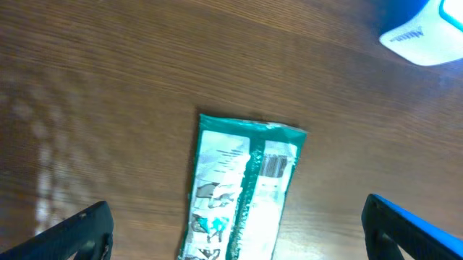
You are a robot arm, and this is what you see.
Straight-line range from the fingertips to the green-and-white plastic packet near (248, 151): 20 cm.
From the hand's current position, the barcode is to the right.
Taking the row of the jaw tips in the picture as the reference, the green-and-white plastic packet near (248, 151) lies above it.
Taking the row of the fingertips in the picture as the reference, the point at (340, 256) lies below it.
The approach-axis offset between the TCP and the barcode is 19 cm.
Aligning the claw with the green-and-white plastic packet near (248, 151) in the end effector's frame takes 2 cm to the right and 8 cm down.
